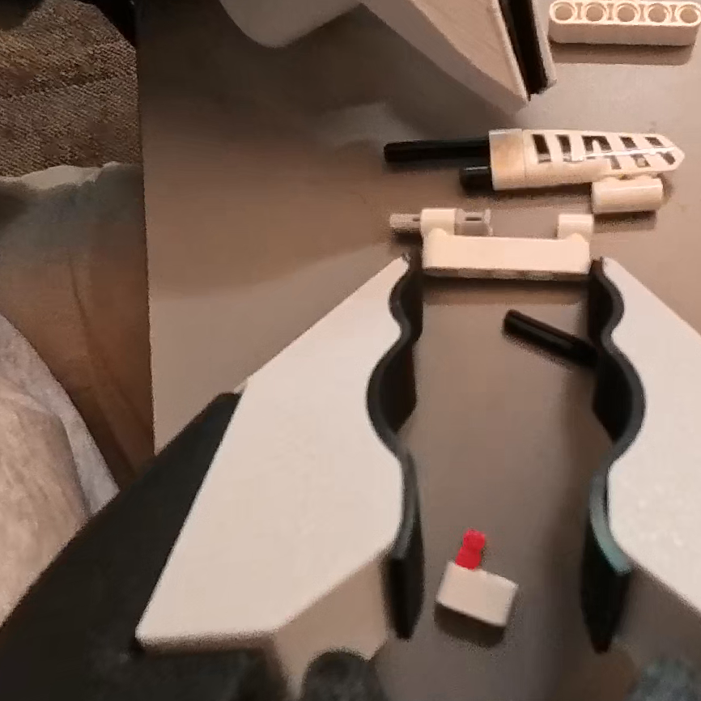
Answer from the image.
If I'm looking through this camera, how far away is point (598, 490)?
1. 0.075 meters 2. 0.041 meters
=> 1
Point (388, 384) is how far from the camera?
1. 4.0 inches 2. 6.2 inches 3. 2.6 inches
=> 1
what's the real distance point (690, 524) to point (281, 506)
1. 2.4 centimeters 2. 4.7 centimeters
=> 2
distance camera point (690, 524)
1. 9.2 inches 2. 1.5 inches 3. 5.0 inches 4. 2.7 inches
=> 4
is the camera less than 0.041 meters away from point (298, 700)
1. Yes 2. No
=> 2
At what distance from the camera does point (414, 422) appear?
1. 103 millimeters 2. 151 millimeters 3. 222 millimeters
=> 2
